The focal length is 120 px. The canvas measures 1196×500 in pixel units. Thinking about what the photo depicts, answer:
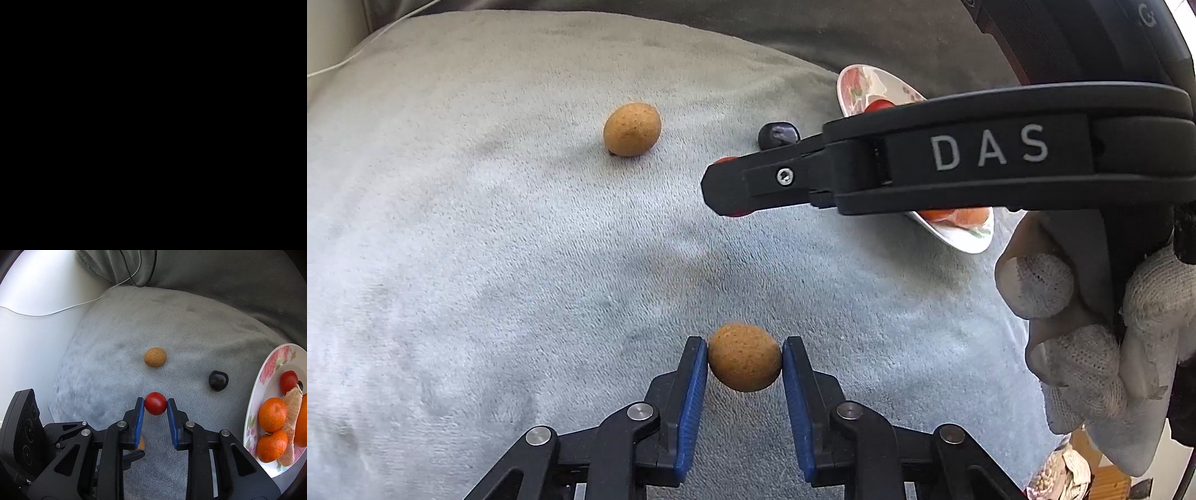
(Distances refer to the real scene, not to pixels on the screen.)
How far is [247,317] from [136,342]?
0.619ft

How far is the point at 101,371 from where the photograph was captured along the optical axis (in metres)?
0.208

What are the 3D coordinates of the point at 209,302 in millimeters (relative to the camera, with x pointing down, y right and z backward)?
(-116, 92, -158)

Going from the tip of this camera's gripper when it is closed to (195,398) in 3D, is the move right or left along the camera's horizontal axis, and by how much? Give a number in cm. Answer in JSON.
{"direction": "right", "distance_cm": 5.1}

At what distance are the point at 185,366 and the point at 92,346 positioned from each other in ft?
0.673

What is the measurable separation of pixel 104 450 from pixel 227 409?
135 mm

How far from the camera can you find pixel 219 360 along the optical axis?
0.439 feet

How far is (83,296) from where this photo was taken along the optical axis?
0.263 metres

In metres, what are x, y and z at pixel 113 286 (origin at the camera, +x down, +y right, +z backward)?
(-0.257, -0.126, -0.278)

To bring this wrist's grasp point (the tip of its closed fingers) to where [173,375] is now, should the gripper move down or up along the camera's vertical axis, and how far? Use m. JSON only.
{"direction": "up", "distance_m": 0.031}

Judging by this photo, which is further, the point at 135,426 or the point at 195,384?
the point at 195,384

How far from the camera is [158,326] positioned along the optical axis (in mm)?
183

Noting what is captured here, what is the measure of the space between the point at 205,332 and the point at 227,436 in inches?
5.40

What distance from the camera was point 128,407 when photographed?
170 mm

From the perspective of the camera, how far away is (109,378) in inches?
7.74

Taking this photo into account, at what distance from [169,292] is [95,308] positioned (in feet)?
0.728

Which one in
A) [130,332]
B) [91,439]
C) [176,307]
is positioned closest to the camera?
[91,439]

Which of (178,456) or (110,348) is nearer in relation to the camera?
(178,456)

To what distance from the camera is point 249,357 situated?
0.386 ft

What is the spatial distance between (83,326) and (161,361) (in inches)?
10.87

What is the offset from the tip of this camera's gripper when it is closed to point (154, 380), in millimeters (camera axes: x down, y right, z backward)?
(-23, 0, -35)

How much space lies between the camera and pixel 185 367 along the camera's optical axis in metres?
0.150

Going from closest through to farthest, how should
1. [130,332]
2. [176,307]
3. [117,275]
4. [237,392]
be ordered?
[237,392] < [176,307] < [130,332] < [117,275]

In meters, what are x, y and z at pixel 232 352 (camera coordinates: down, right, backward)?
(-0.024, 0.101, -0.127)

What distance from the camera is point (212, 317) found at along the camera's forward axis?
0.491ft

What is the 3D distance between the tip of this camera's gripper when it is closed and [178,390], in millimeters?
38

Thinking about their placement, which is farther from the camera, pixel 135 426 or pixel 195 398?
pixel 195 398
